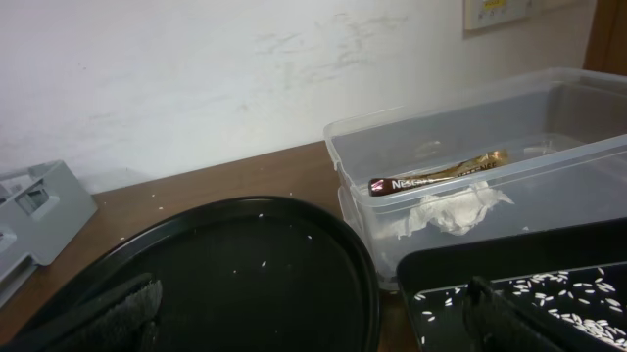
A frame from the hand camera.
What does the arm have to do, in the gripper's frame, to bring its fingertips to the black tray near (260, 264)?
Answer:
0.058 metres to the left / 0.170 metres down / 0.212 metres forward
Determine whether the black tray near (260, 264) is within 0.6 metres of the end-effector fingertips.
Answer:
yes
